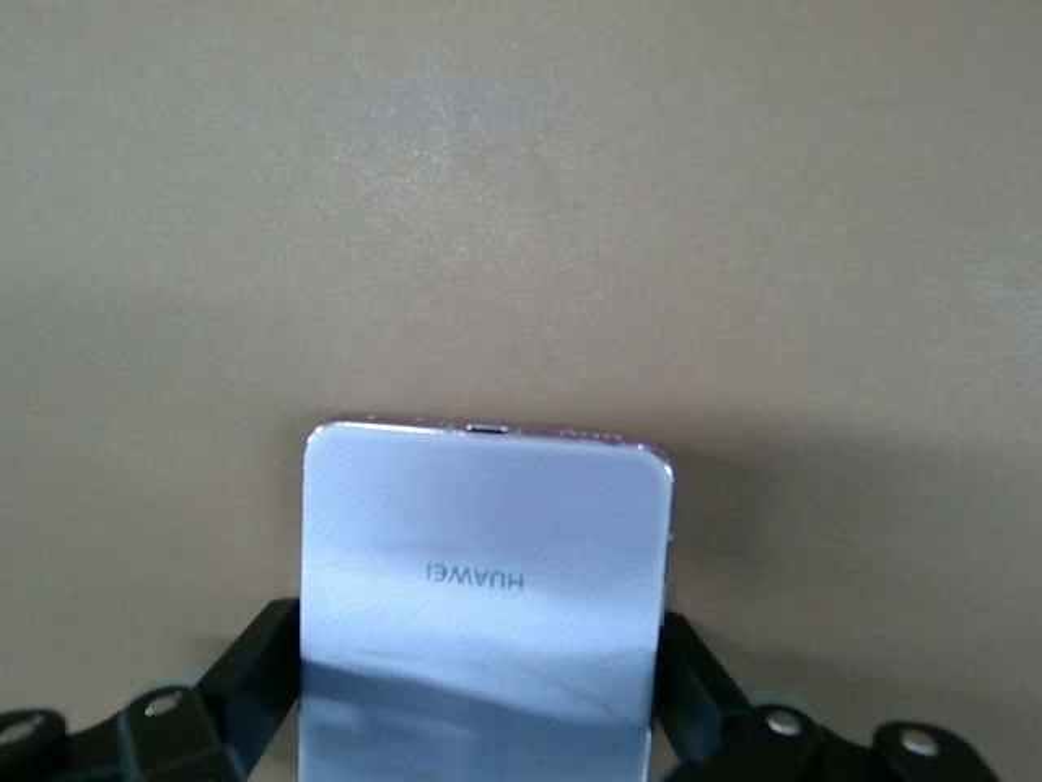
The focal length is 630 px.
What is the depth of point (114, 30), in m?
0.134
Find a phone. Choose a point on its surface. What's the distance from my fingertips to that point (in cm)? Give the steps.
Where the fingertips would meet: at (483, 623), depth: about 16.4 cm
Phone: at (482, 566), depth: about 12.5 cm
Ahead = object depth - fingertip depth = 12.5 - 16.4 = -3.9 cm
Right of the fingertips: about 0.2 cm
Down from the fingertips: about -2.6 cm
Total distance = sqrt(ahead^2 + right^2 + down^2) = sqrt((-3.9)^2 + 0.2^2 + (-2.6)^2) = 4.7 cm
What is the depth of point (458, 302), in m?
0.137
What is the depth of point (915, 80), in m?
0.129
